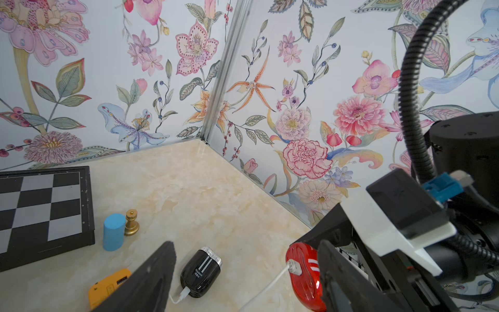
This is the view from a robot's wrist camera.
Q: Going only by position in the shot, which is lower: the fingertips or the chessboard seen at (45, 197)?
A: the fingertips
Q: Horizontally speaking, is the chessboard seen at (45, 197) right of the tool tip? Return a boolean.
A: false
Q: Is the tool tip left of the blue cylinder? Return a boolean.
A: false
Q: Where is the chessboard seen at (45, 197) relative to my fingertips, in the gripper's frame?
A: 13.5 inches to the left, 4.4 inches down, 6.7 inches forward
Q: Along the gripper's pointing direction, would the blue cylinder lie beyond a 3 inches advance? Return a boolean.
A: true
